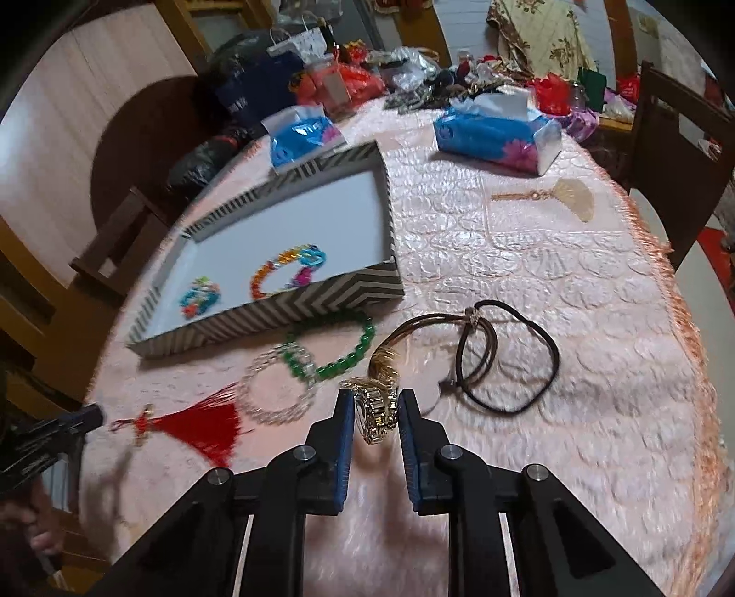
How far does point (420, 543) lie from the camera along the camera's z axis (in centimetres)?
11.1

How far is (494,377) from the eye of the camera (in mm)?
147

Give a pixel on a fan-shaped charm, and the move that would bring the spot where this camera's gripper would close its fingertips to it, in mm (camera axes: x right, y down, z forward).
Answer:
(570,202), offset (182, -149, 64)

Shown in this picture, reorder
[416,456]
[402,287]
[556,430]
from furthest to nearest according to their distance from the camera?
[402,287] > [556,430] > [416,456]

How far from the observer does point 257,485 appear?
6.0 centimetres

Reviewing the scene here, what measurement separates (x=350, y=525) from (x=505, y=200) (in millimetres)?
277

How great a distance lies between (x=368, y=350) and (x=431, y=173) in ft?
0.721

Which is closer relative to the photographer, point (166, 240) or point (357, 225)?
point (357, 225)

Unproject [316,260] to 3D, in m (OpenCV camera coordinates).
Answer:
(-0.047, -0.059, 0.248)

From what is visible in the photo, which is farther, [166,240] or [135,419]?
[166,240]

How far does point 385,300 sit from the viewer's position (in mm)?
197

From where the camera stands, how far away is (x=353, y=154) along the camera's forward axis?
306 millimetres

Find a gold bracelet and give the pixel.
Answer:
[375, 416]

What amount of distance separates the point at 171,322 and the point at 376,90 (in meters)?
0.717

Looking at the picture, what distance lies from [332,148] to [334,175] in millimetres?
138

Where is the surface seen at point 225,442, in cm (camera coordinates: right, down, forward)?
(-10.7, 8.7, 18.1)

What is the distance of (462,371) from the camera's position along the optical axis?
156mm

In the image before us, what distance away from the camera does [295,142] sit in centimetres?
40.0

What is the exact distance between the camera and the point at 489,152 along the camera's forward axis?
0.246 meters
